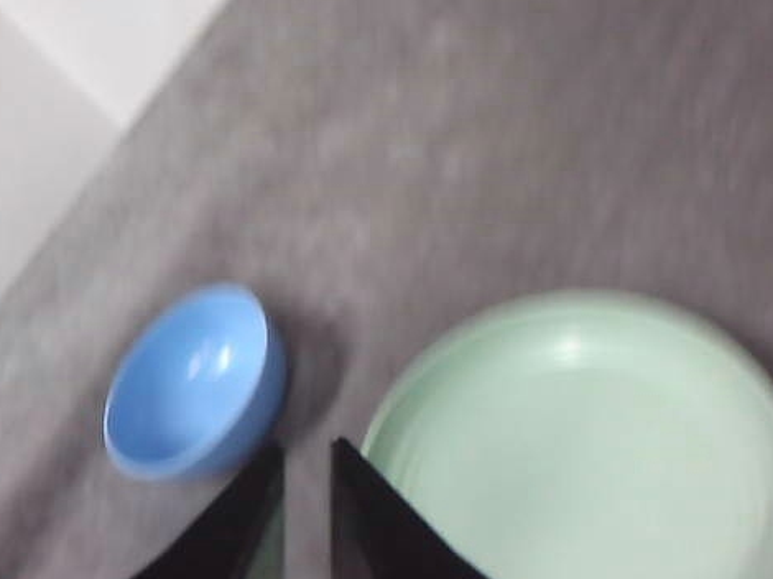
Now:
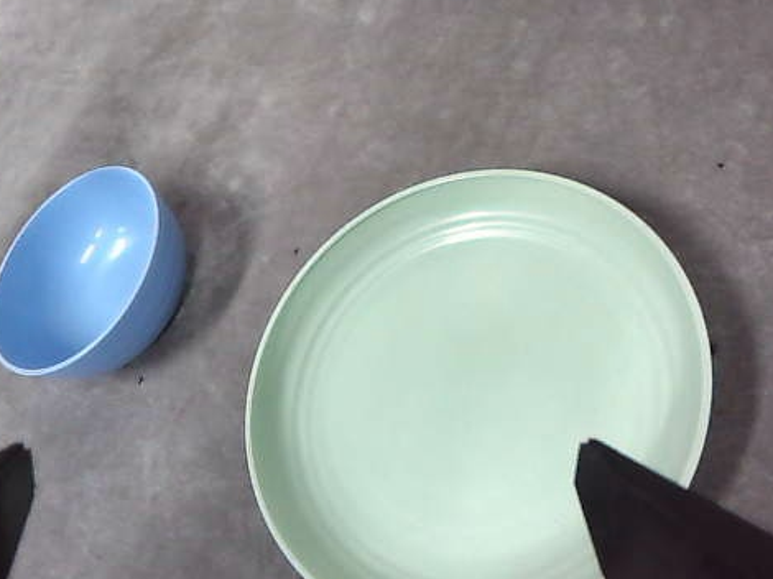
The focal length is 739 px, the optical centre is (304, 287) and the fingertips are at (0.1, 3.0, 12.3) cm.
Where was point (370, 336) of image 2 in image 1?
[465, 451]
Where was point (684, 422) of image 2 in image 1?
out of view
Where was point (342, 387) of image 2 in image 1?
[440, 497]
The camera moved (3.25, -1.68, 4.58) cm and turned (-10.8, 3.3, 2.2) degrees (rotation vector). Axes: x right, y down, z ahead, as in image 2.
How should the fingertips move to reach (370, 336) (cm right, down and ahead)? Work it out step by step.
In image 1: (465, 451)
Lens distortion: small
Without the rotation = (465, 451) rotated by (10.8, -3.3, -2.2) degrees = (421, 303)
Parallax in x = 421 - 370 = 51 px
Pixels from centre = 421 - 304 = 117 px
Depth = (focal length * move right - pixels from centre * move ahead) / parallax = (739 * 3.25 - 117 * 4.58) / 51 = (2401.75 - 535.86) / 51 = 1865.89 / 51 = 36.6 cm
Right of the camera = (x - centre x) * depth / focal length = (370 - 304) * 36.6 / 739 = 3.3 cm
Down from the camera = (y - centre y) * depth / focal length = (336 - 287) * 36.6 / 739 = 2.4 cm
Offset = (right, down, depth) - fingertips = (3.3, 2.4, 36.6) - (0.1, 3.0, 12.3) = (3.2, -0.6, 24.3) cm
Between the fingers? no
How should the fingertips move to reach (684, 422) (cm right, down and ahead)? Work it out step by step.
In image 1: out of view, so can't triangulate
Depth by eye ~ 26.7 cm
Right of the camera ~ 13.6 cm
Down from the camera ~ 4.8 cm
Offset = (right, down, depth) - fingertips = (13.6, 4.8, 26.7) - (0.1, 3.0, 12.3) = (13.5, 1.8, 14.4) cm
Between the fingers? no
